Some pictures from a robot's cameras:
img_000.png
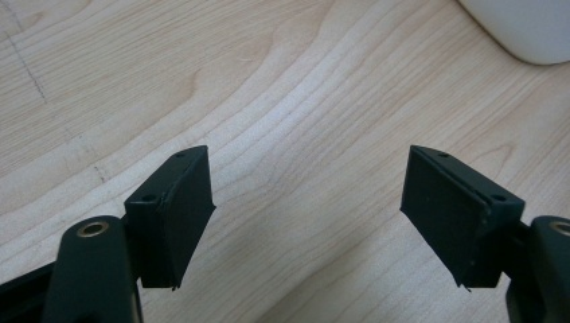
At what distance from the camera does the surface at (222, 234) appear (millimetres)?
121
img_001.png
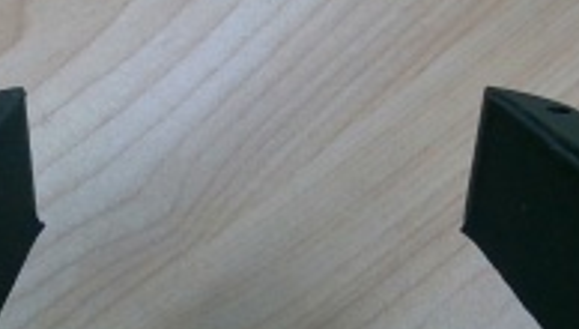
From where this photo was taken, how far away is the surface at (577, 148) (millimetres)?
87
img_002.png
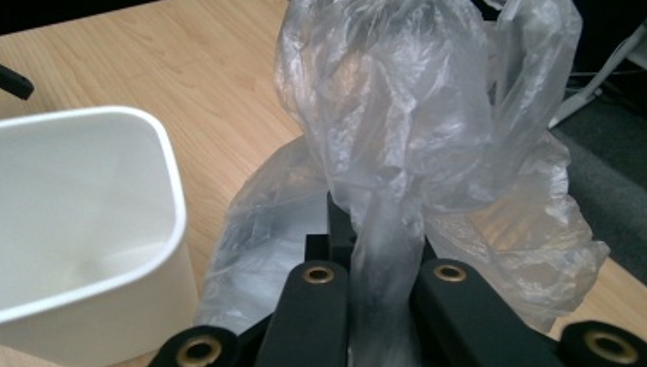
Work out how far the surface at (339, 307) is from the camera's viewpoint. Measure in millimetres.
62
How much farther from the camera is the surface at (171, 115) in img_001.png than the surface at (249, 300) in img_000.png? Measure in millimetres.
44
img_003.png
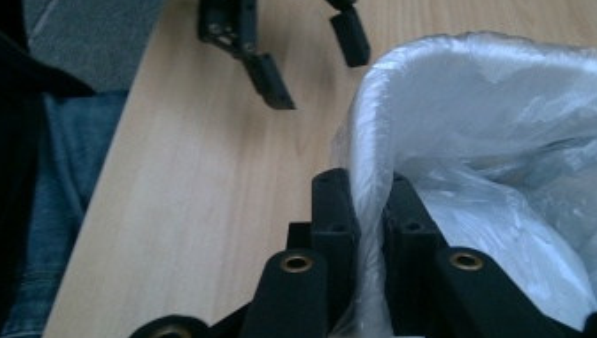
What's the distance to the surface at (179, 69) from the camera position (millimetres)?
301
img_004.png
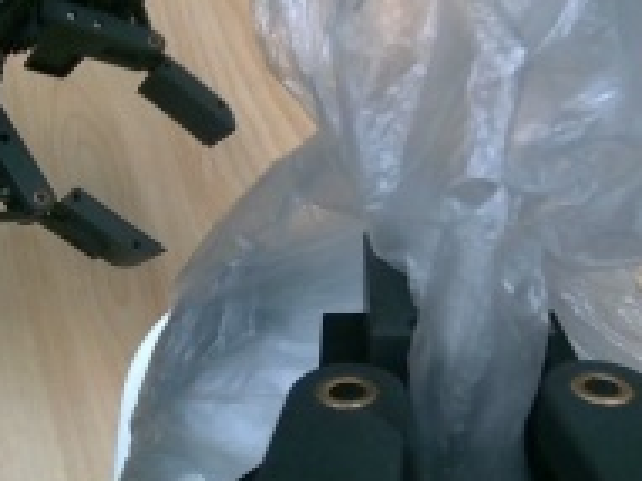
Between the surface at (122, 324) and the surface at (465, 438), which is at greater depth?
surface at (122, 324)
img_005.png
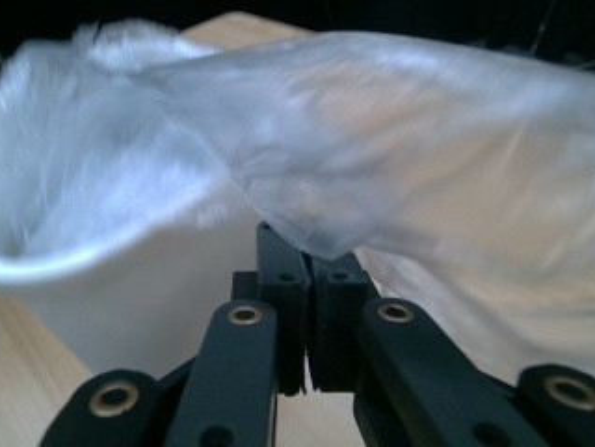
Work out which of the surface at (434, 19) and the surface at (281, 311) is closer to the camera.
surface at (281, 311)
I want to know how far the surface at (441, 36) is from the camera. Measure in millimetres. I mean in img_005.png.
1838
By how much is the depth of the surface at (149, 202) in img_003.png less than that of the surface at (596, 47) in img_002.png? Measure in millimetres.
1539
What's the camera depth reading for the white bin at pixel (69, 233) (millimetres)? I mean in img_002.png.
296
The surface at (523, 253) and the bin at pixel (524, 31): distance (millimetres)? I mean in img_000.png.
176
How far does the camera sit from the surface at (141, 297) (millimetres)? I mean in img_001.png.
137
